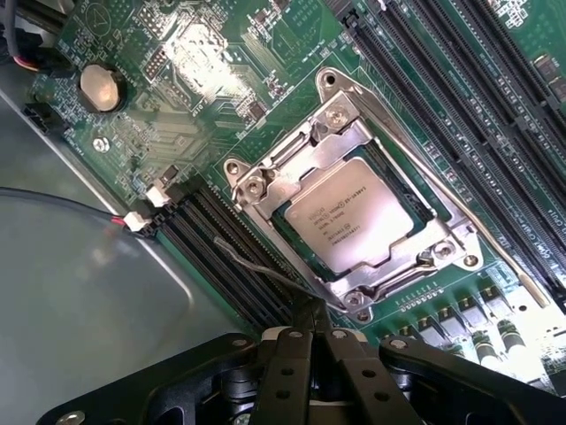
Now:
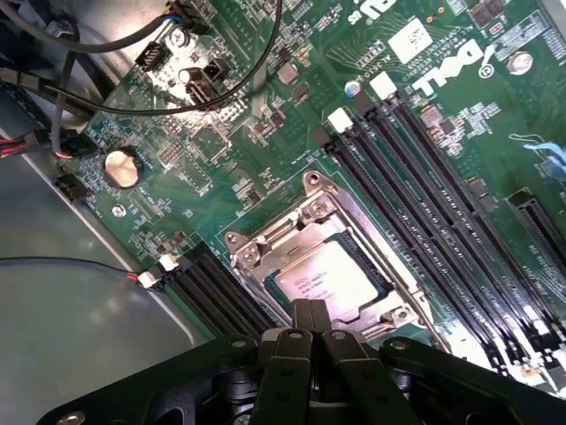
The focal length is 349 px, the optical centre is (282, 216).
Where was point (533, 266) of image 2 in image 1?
out of view
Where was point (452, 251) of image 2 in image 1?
[510, 163]
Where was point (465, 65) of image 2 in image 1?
out of view
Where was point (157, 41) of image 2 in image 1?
out of view
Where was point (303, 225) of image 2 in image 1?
[318, 140]
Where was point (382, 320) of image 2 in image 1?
[418, 262]
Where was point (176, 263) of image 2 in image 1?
[166, 197]
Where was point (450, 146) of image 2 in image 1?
[511, 14]
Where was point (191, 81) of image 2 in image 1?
out of view
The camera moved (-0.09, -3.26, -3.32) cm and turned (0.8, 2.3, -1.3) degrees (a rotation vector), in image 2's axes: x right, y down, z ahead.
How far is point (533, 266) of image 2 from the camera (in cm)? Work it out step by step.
In image 1: out of view, so can't triangulate
Depth by eye ≈ 16.0 cm
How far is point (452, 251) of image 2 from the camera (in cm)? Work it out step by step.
In image 1: (510, 163)
Lens distortion: small
With the camera's turn undone = (510, 163) rotated by (-0.8, -2.3, 1.3) degrees = (491, 174)
Parallax in y = 174 - 251 = -77 px
Pixels from centre = 174 - 216 = -42 px
Depth = (focal length * move down - pixels from centre * move ahead) / parallax = (349 * (-3.26) - (-42) * (-3.32)) / (-77) = (-1137.74 - 139.44) / (-77) = -1277.18 / (-77) = 16.6 cm
